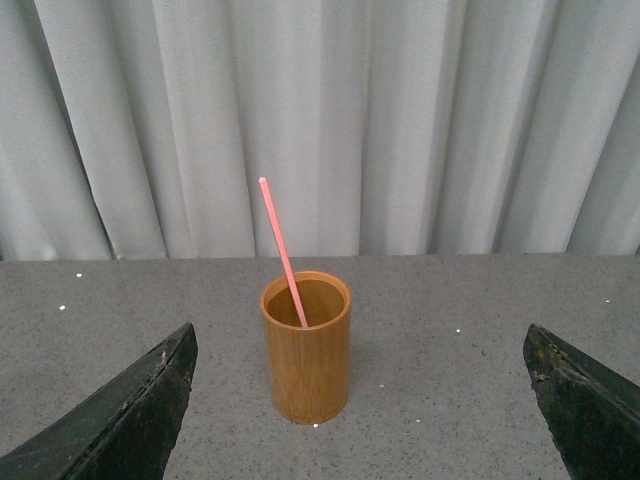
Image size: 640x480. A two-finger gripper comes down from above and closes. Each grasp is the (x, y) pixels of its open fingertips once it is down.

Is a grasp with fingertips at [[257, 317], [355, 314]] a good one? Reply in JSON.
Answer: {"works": true}

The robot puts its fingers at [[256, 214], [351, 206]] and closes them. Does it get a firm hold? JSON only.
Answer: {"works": false, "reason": "off_balance"}

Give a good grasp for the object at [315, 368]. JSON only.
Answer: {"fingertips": [[257, 307], [353, 301]]}

